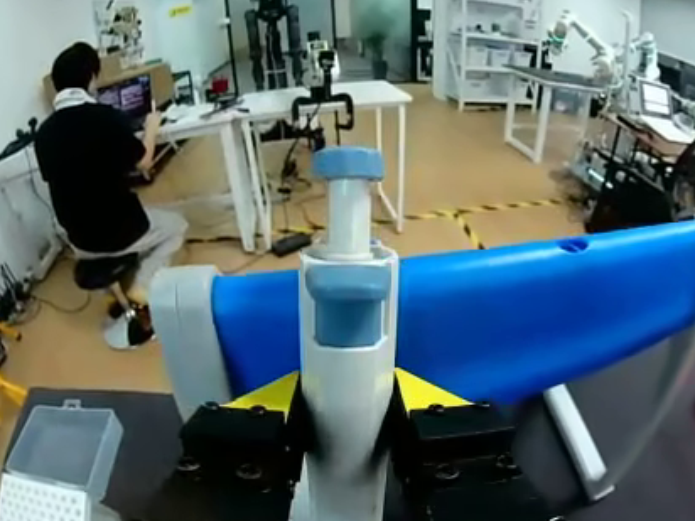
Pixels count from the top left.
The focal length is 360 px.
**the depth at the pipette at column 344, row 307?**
8.5 centimeters

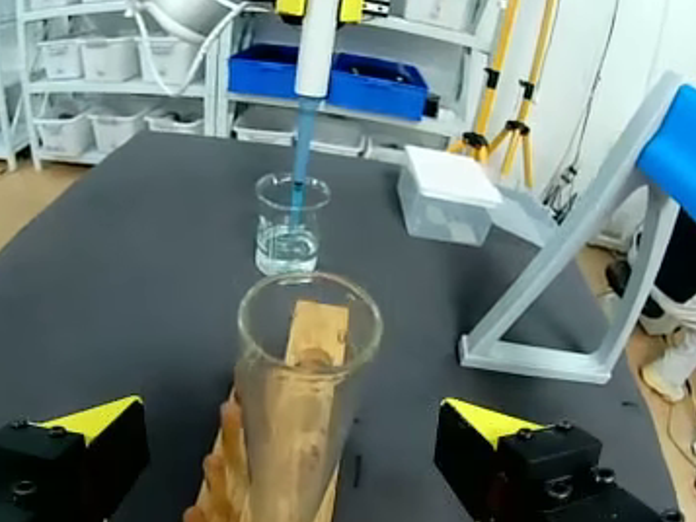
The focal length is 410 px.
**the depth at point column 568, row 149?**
221.7 centimeters

